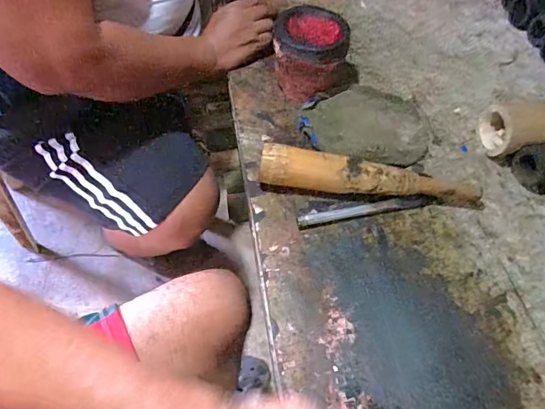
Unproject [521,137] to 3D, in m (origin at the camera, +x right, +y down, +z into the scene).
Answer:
(0.338, -0.091, 0.565)

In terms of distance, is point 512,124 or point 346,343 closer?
point 346,343

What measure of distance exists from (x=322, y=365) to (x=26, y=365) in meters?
0.263

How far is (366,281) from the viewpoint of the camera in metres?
0.474

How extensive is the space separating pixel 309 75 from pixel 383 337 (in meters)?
0.372

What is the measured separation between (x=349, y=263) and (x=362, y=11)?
530 millimetres

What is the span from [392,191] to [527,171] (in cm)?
20.6

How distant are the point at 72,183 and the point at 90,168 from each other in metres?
0.036

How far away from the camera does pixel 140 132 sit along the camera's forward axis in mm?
637

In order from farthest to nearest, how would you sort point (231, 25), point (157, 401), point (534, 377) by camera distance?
point (231, 25), point (534, 377), point (157, 401)

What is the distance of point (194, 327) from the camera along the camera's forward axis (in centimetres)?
46.2

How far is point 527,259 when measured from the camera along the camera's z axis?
1.672ft

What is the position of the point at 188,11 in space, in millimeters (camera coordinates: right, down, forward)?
(-140, -321, 694)

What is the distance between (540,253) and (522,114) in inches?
7.39

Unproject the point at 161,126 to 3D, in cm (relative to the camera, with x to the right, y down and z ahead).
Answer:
(-17.1, -12.0, 64.2)

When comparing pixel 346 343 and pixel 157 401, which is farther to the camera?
pixel 346 343

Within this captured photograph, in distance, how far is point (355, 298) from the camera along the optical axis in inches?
18.17

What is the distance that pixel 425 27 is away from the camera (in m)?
0.772

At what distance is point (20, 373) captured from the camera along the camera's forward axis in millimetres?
277

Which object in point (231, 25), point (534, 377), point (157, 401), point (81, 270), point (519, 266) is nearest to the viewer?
point (157, 401)

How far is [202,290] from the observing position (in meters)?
0.482

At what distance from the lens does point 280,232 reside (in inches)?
19.76
